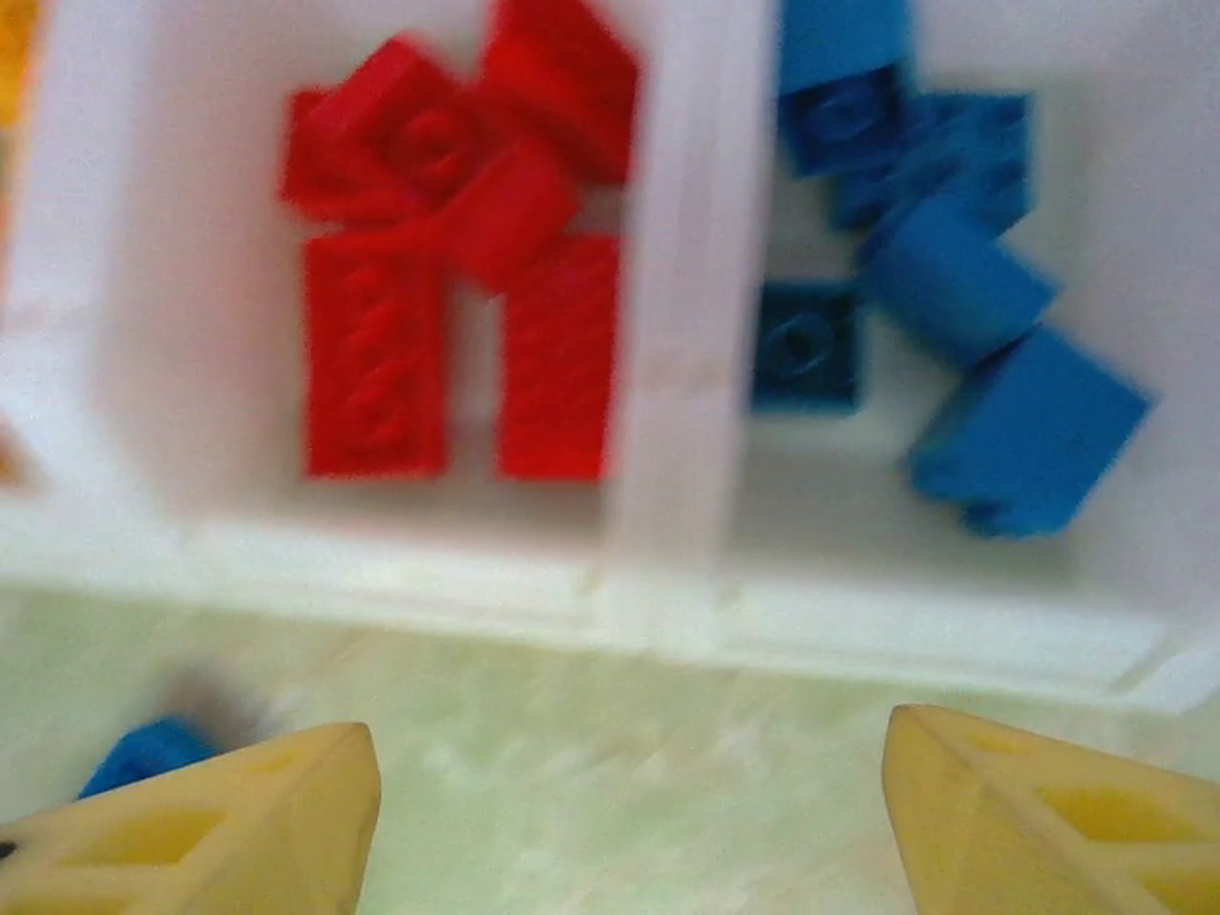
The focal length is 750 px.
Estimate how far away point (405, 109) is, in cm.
17.2
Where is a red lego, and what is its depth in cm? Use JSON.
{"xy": [561, 305], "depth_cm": 19.0}
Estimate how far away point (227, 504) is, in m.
0.182
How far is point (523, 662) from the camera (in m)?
0.205
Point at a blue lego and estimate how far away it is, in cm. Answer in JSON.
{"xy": [807, 344], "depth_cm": 18.5}
